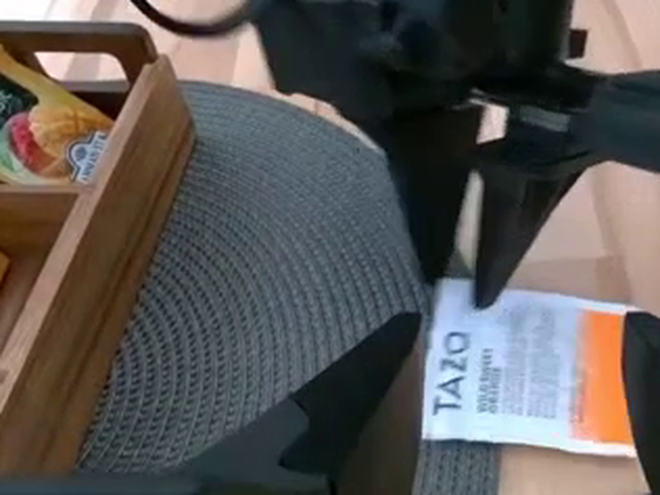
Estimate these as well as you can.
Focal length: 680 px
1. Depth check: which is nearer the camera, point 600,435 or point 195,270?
Point 600,435
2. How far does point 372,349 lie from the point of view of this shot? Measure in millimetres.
~91 millimeters
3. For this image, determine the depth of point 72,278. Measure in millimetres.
~247 millimeters
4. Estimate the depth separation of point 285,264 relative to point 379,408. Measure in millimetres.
~222 millimeters
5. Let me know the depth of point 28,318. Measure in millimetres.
~234 millimeters
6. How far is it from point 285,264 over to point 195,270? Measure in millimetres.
~37 millimeters
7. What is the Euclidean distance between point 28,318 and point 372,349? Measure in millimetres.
~174 millimeters
